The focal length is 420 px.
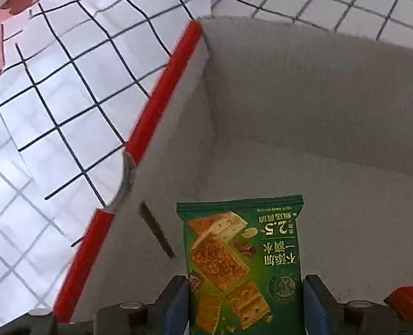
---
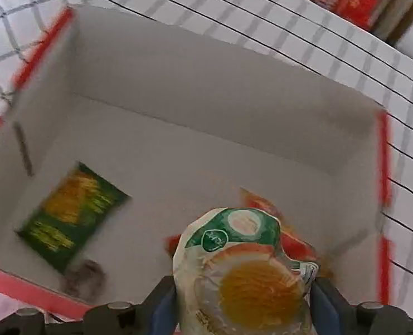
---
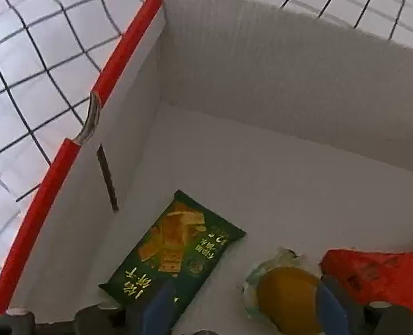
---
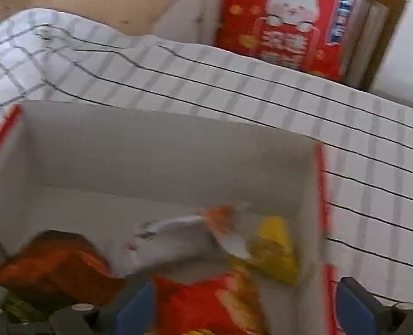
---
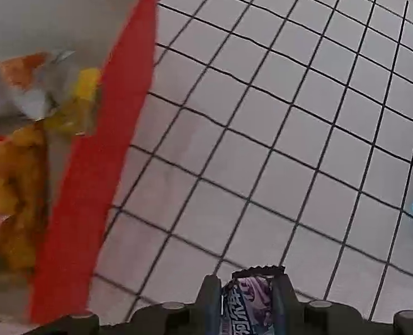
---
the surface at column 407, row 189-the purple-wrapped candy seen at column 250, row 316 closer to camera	purple-wrapped candy seen at column 250, row 316
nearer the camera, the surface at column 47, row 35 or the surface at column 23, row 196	surface at column 23, row 196
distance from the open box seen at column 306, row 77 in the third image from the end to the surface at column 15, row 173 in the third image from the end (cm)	22
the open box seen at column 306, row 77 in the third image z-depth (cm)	27
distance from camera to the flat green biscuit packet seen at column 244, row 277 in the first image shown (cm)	14
